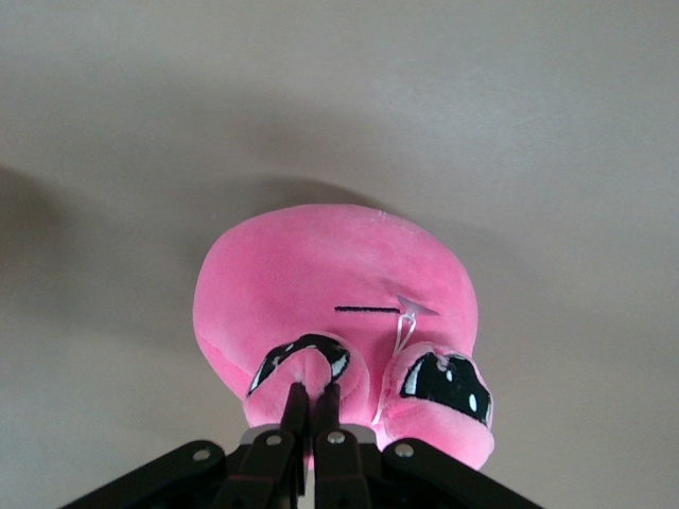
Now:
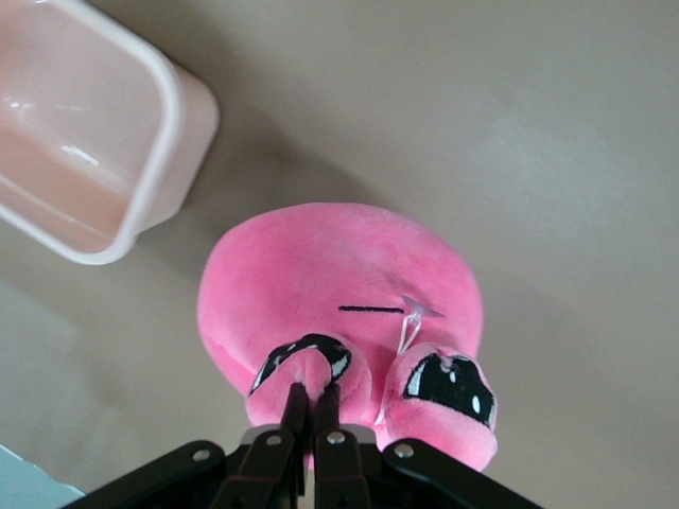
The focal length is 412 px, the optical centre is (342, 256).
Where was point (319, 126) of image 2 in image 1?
[65, 167]
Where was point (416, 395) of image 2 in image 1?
moved
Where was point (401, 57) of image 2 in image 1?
[123, 53]
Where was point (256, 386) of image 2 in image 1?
moved
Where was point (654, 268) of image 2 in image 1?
[519, 227]
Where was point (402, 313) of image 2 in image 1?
moved
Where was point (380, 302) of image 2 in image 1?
moved
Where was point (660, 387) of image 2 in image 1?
[574, 362]
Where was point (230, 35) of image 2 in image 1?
out of view
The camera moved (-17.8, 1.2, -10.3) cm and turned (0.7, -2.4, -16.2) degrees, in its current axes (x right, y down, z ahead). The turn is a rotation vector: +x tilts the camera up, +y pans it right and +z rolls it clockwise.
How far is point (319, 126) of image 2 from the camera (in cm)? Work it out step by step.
Same point in image 1: (65, 167)
Lens distortion: small
Corrected for the turn = (65, 167) rotated by (-0.7, 2.4, 16.2) degrees = (124, 105)
Parallax in x = 124 - 319 = -195 px
Pixels from centre = 124 - 342 = -218 px
Depth = (focal length · move right - pixels from centre · move ahead) / parallax = (412 · (-17.8) - (-218) · (-10.3)) / (-195) = (-7333.6 - 2245.4) / (-195) = -9579 / (-195) = 49.1 cm
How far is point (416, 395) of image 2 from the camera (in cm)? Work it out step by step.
Same point in image 1: it moved, so can't triangulate
Depth by eye ≈ 16.7 cm
